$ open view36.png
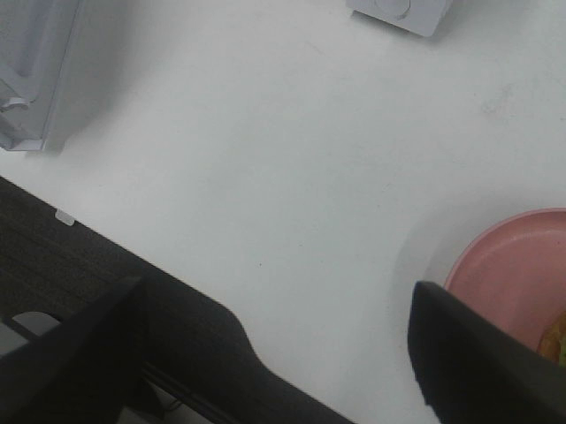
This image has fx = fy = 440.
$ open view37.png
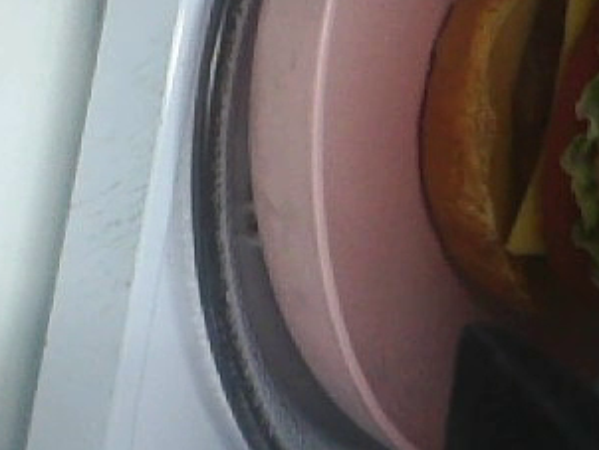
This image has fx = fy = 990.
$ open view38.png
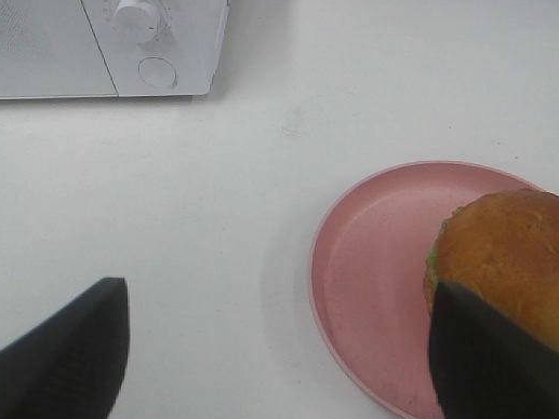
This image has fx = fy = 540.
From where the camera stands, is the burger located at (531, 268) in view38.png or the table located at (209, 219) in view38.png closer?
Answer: I'd say the burger.
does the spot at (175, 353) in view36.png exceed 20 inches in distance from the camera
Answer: yes
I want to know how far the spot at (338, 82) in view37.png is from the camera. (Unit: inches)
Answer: 10.4 inches.
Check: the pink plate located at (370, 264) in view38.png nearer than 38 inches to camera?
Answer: yes
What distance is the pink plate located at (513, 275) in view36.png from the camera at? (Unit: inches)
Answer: 14.1 inches from the camera.
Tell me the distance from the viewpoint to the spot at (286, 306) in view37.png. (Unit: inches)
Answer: Roughly 9.1 inches from the viewpoint.
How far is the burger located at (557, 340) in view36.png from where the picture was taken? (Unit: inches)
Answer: 12.4 inches, roughly.
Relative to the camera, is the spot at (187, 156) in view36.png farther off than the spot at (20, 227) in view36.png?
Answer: no
